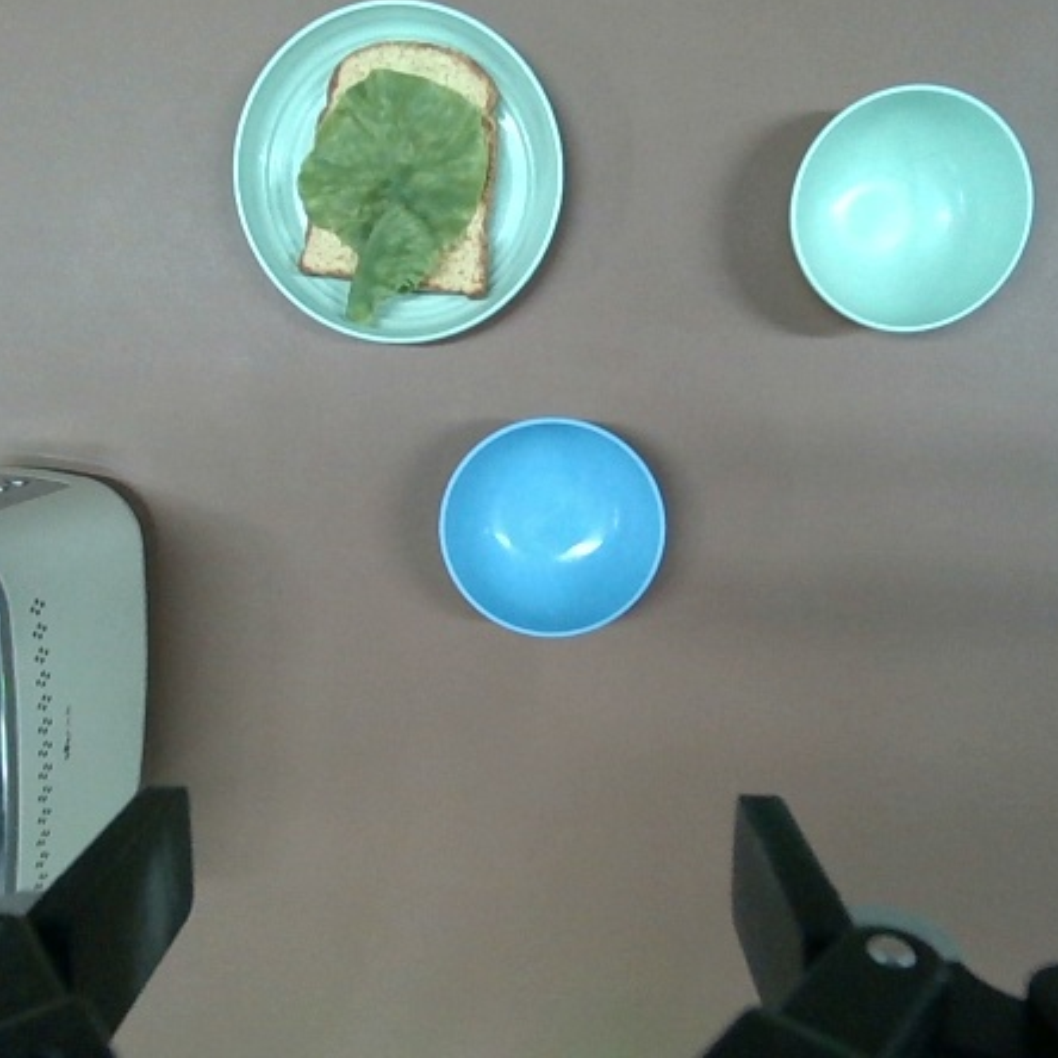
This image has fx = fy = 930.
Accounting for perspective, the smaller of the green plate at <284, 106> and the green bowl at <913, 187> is the green bowl.
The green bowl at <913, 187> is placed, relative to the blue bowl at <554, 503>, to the right in this shot.
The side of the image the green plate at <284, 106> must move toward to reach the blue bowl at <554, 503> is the right.
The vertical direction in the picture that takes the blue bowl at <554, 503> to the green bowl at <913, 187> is up.
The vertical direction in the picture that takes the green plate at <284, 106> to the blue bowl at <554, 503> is down.
